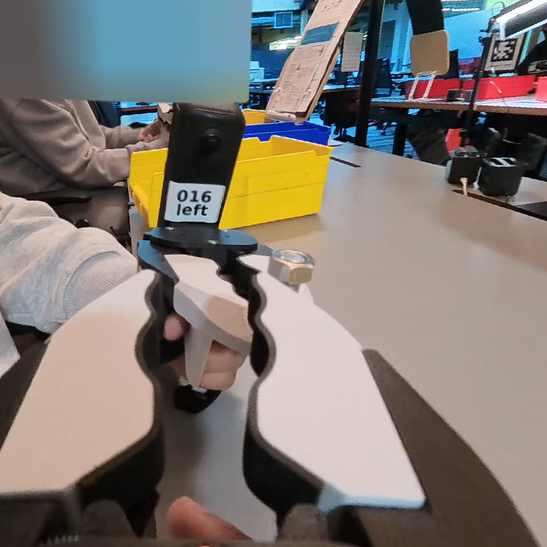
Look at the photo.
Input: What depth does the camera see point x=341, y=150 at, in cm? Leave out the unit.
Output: 129.3
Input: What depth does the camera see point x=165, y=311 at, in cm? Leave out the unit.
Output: 19.2
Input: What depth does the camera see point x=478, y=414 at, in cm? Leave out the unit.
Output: 29.2
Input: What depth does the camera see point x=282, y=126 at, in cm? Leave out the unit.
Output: 117.5
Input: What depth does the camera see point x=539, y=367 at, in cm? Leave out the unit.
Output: 34.3
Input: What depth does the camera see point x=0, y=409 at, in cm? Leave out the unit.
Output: 6.7
